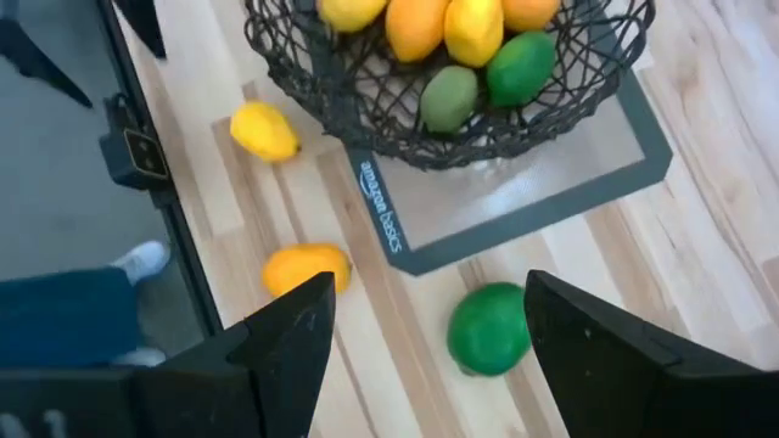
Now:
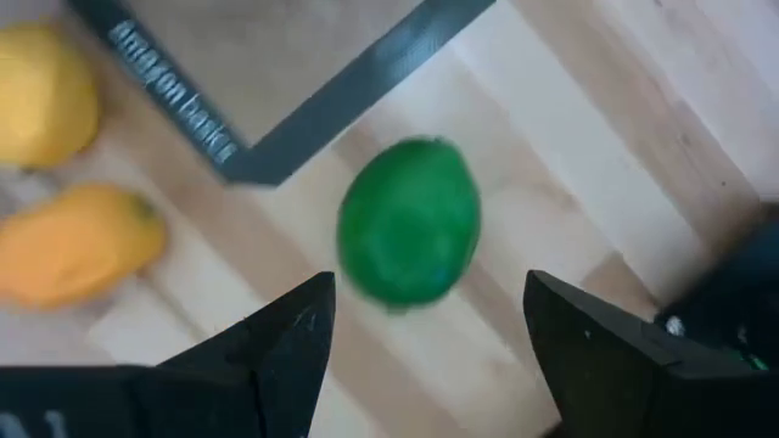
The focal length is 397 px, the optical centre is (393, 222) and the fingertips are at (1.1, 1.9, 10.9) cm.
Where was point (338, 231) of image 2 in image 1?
[450, 320]
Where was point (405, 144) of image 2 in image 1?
[504, 284]
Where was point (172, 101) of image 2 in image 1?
[378, 210]
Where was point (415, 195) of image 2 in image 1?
[502, 316]
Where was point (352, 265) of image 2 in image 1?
[454, 342]
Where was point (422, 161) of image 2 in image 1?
[511, 298]
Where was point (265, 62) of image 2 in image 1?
[434, 207]
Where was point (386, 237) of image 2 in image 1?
[481, 334]
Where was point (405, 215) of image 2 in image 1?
[494, 325]
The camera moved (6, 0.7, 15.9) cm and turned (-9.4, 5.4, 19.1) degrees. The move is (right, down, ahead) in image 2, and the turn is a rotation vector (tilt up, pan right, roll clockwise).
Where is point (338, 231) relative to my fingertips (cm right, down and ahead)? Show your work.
Match in image 1: (450, 320)
Lens distortion: small
With the camera's turn undone = (450, 320) rotated by (9.4, -5.4, -19.1) degrees = (429, 236)
Shift in x = 429 - 338 = 91 px
Pixels from centre = 429 - 393 = 36 px
Depth = (focal length × move right - pixels from centre × move ahead) / shift = (397 × 6 - 36 × 15.9) / 91 = (2382 - 572.4) / 91 = 1809.6 / 91 = 19.9 cm
Right of the camera = (x - centre x) × depth / focal length = (338 - 393) × 19.9 / 397 = -2.8 cm
Down from the camera = (y - centre y) × depth / focal length = (231 - 222) × 19.9 / 397 = 0.5 cm
From the fingertips = (right, down, depth) - fingertips = (-2.8, 0.5, 19.9) - (1.1, 1.9, 10.9) = (-3.9, -1.4, 9.0) cm
If I closed now, would that point be between the fingertips? no
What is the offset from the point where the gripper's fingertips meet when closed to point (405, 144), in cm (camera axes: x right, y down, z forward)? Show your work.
Match in image 1: (504, 284)
Lens distortion: small
With the camera's turn undone = (504, 284) rotated by (9.4, -5.4, -19.1) degrees = (468, 186)
Shift in x = 468 - 405 = 63 px
Pixels from centre = 468 - 393 = 75 px
Depth = (focal length × move right - pixels from centre × move ahead) / shift = (397 × 6 - 75 × 15.9) / 63 = (2382 - 1192.5) / 63 = 1189.5 / 63 = 18.9 cm
Right of the camera = (x - centre x) × depth / focal length = (405 - 393) × 18.9 / 397 = 0.6 cm
Down from the camera = (y - centre y) × depth / focal length = (144 - 222) × 18.9 / 397 = -3.7 cm
From the fingertips = (right, down, depth) - fingertips = (0.6, -3.7, 18.9) - (1.1, 1.9, 10.9) = (-0.5, -5.6, 8.0) cm
If I closed now, would that point be between the fingertips? no
